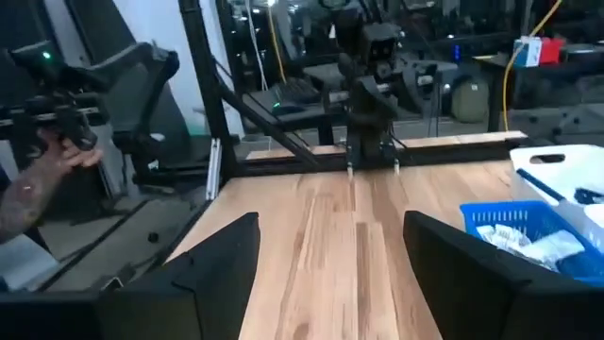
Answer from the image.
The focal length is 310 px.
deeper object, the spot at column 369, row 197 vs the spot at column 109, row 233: the spot at column 109, row 233
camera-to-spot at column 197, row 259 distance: 3 inches
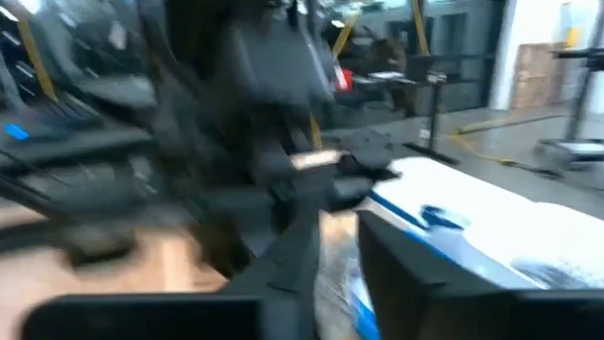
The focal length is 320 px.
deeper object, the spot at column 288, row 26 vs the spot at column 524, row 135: the spot at column 524, row 135
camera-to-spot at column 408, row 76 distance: 109 inches
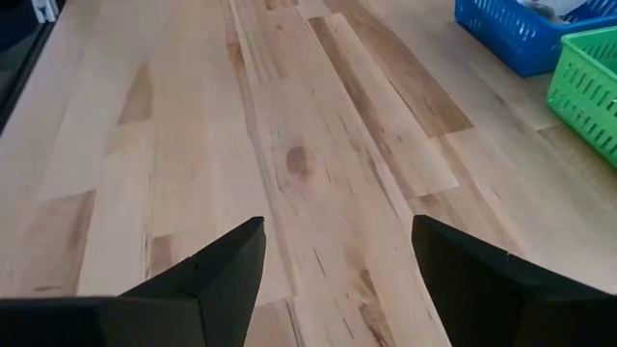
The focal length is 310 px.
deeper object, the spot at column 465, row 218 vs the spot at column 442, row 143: the spot at column 442, row 143
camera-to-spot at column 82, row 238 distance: 8 inches
